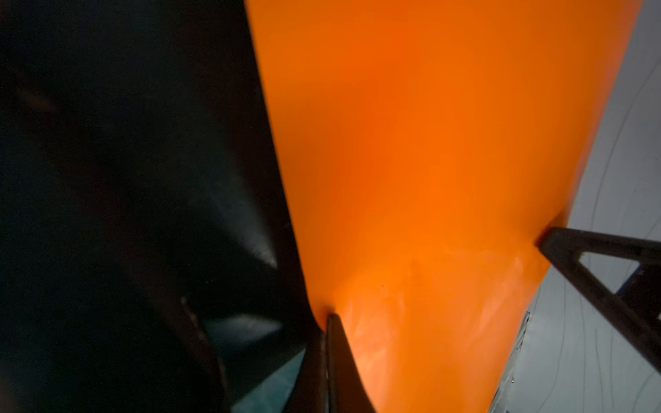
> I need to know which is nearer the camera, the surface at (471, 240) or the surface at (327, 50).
The surface at (327, 50).
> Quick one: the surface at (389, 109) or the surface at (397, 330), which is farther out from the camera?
The surface at (397, 330).
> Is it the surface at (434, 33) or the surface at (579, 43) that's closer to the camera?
The surface at (434, 33).
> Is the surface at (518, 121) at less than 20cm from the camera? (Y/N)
Y.
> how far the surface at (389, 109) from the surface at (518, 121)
About 6.7cm.
